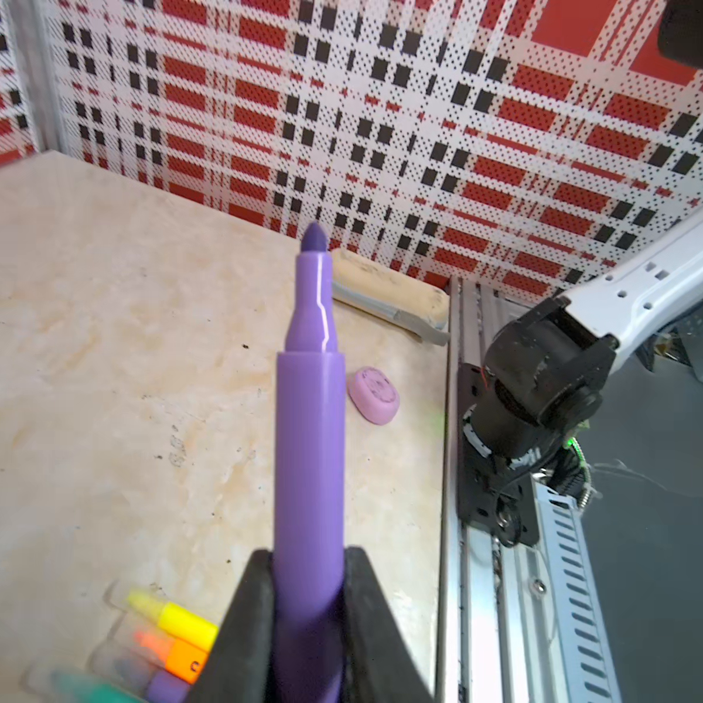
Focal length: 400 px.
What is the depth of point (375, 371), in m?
0.415
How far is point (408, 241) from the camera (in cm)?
64.4
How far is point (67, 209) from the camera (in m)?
0.559
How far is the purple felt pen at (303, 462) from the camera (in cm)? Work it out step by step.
True span ≈ 1.3 cm
Edge pixels: (275, 462), (344, 463)
Span in the image = sqrt((344 - 275)^2 + (463 - 462)^2) = 69 px
Depth = focal length * true span / span in the image = 400 * 1.3 / 69 = 7.5 cm
